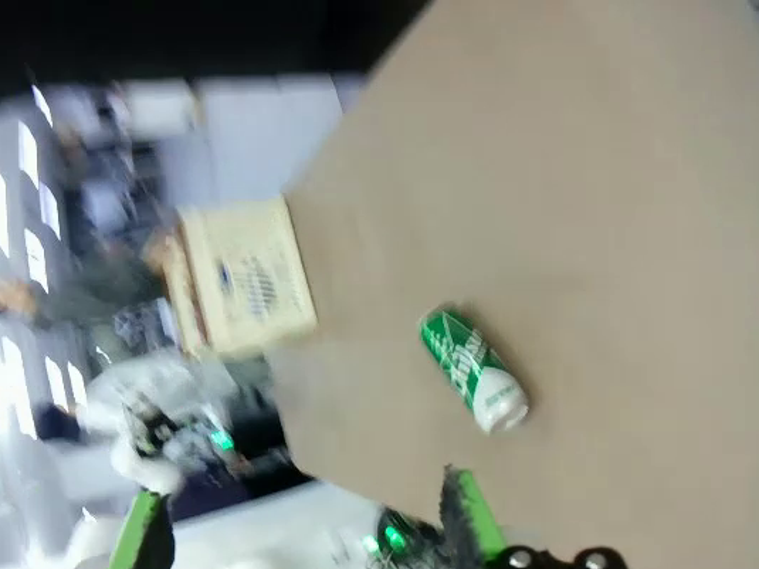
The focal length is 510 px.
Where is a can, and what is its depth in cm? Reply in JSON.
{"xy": [470, 362], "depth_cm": 46.3}
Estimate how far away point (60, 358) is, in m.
5.17
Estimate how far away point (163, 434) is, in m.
1.10
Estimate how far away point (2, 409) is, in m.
3.85
